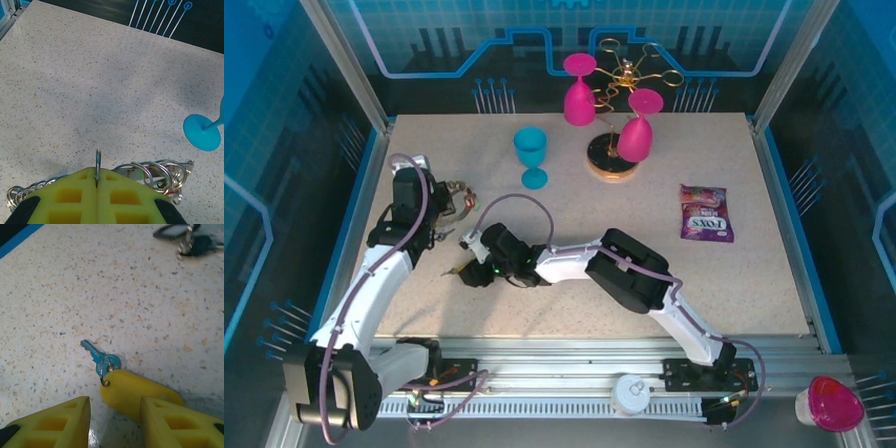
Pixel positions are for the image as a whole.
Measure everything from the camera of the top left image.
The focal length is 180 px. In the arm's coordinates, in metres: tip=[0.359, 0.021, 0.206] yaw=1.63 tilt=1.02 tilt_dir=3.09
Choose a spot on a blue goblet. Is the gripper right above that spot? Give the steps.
Blue goblet: at (206, 133)
Going straight down, the gripper lands at: (74, 204)
Offset right in the image ≈ 0.243 m
Offset up in the image ≈ 0.125 m
Image right, in the arm's axes = (cos(yaw), sin(yaw)) = (cos(1.63), sin(1.63)) = (-0.059, 0.998)
Image up, in the arm's axes = (-sin(yaw), cos(yaw)) = (-0.998, -0.059)
Move = offset right · image right + offset up · image up = 0.243 · (-0.059, 0.998) + 0.125 · (-0.998, -0.059) = (-0.139, 0.235) m
New position = tip + move = (0.359, 0.021) + (-0.139, 0.235) = (0.220, 0.256) m
Length of the move = √((-0.139)² + 0.235²) = 0.273 m
Lined up (within 0.02 m)? 0.273 ≥ 0.02, so no
